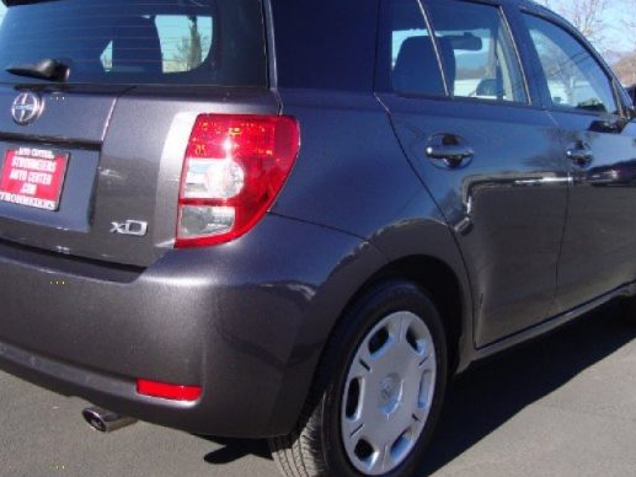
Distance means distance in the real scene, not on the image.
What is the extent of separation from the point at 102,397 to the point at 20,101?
3.46ft

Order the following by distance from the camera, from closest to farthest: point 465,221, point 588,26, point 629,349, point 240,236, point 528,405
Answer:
point 240,236 < point 465,221 < point 528,405 < point 629,349 < point 588,26

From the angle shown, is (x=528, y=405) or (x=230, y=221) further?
(x=528, y=405)

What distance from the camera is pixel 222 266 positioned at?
2.25 metres

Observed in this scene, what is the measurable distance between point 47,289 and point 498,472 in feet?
6.04

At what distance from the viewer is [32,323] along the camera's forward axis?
2.50 m

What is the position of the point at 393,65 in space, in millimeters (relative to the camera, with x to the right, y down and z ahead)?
(270, -623, 2917)

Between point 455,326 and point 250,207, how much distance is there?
1.17 m

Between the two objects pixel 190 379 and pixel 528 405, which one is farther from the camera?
pixel 528 405

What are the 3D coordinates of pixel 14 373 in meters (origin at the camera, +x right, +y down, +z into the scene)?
(-0.99, 0.44, 2.64)

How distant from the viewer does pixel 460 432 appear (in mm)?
3518

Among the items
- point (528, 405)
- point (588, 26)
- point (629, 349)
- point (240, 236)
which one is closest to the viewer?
point (240, 236)

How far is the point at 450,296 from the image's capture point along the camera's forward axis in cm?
307

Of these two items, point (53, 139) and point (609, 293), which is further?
point (609, 293)

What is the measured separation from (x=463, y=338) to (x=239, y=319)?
1168 millimetres

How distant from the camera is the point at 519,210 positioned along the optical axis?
3.32m

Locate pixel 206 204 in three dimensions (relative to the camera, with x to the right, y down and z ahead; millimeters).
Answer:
(-320, -97, 2307)

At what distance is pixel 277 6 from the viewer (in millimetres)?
2532

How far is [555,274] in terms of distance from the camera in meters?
3.67

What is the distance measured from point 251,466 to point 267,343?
100 cm

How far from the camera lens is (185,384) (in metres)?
2.30

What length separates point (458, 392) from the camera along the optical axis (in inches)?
156

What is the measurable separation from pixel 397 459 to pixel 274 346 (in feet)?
2.85
